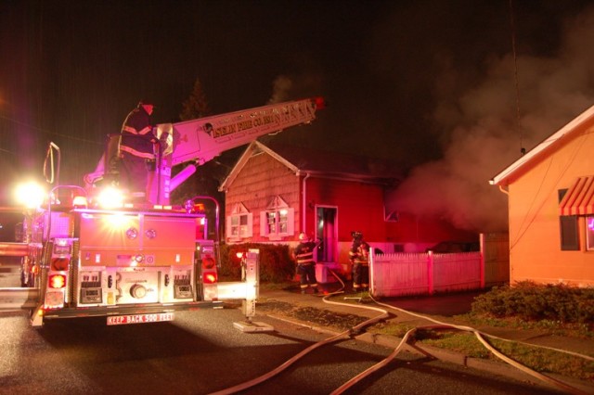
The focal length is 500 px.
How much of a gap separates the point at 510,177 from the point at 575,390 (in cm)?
775

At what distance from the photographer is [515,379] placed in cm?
566

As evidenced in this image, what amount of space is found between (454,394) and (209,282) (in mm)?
4107

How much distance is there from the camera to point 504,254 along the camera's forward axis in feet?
48.9

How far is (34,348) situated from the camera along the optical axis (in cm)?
696

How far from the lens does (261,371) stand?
5.83 m

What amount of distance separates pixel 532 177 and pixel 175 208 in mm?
8305

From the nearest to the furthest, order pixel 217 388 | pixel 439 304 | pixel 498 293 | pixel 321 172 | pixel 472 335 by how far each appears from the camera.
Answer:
pixel 217 388 < pixel 472 335 < pixel 498 293 < pixel 439 304 < pixel 321 172

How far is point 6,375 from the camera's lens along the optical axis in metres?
5.50

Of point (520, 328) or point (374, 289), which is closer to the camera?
point (520, 328)

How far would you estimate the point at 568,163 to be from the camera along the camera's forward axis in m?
10.9

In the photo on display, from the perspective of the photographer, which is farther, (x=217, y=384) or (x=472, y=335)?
(x=472, y=335)

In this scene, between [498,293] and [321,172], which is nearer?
[498,293]

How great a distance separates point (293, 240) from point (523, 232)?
8.25 metres

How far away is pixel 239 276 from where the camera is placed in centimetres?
1725

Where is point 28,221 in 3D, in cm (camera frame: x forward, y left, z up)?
(1005, 542, -48)

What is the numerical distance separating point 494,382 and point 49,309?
555 centimetres

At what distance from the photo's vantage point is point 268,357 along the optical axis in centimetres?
654

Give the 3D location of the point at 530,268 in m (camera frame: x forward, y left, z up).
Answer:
(11.47, -5.38, -1.64)

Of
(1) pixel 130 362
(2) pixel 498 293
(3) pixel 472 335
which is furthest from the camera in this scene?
(2) pixel 498 293

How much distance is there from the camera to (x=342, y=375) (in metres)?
5.65

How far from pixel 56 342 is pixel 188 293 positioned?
2.05 m

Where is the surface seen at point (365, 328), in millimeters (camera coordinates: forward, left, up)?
(8344, -1143, -2200)
